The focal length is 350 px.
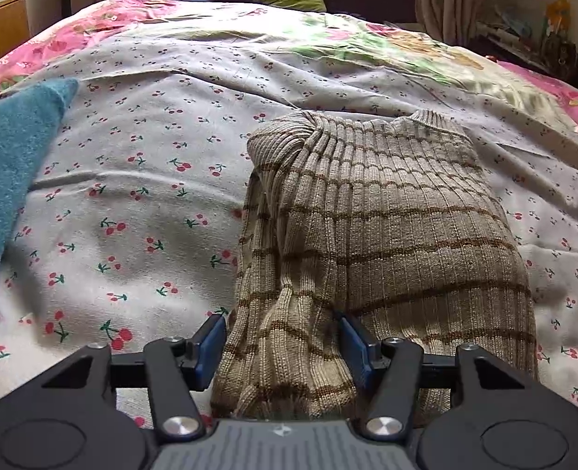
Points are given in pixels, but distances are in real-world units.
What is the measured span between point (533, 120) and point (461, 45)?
1461 mm

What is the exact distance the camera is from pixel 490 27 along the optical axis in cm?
141.3

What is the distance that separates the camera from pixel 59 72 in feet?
1.212

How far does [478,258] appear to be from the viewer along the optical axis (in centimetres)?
16.6

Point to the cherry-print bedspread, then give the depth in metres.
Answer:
[149, 180], 0.234 metres

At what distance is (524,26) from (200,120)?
6.957ft

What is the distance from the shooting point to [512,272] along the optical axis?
0.162 meters

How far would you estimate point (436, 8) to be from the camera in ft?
4.896

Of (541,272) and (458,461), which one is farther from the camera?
(541,272)

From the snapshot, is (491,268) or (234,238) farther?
(234,238)

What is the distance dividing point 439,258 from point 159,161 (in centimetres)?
21.0

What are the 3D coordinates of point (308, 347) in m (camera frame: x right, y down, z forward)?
(0.008, 0.044, 0.131)

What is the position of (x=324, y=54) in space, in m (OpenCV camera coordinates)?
(0.060, -0.298, 0.518)

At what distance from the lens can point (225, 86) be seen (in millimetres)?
381

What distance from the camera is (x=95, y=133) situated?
0.283 metres

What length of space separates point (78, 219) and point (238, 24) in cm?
70.6

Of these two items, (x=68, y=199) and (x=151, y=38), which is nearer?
(x=68, y=199)

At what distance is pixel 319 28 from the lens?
2.595 ft
